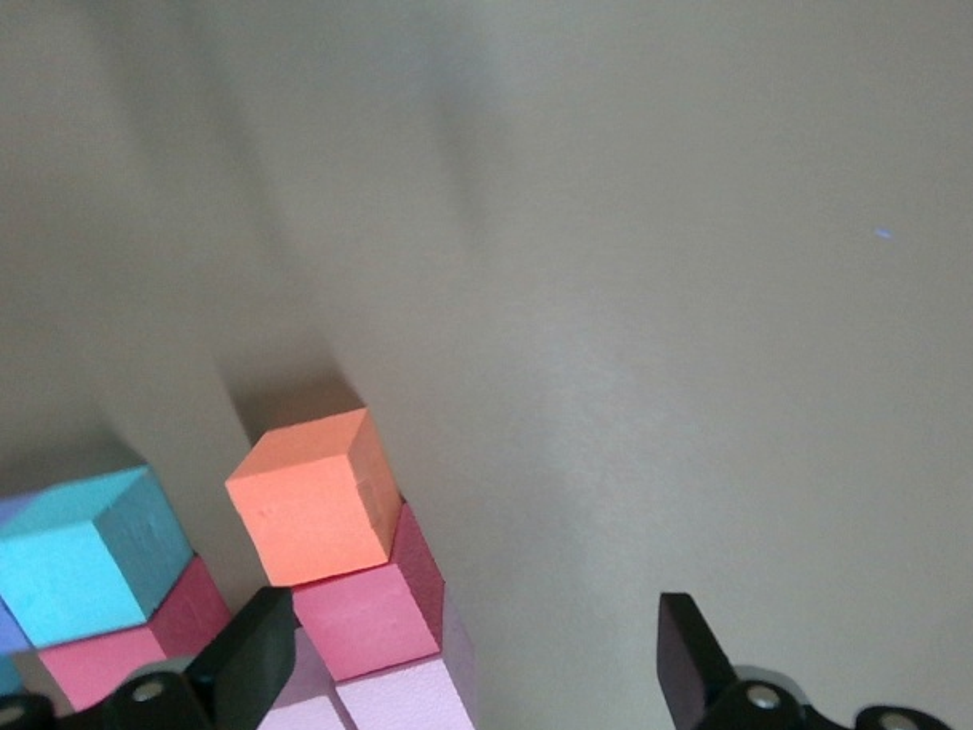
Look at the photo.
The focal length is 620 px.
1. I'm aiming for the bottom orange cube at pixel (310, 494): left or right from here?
left
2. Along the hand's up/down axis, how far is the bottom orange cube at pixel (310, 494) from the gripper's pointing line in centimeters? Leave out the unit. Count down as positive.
-0.4
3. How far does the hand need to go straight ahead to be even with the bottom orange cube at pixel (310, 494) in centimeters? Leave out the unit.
11.9
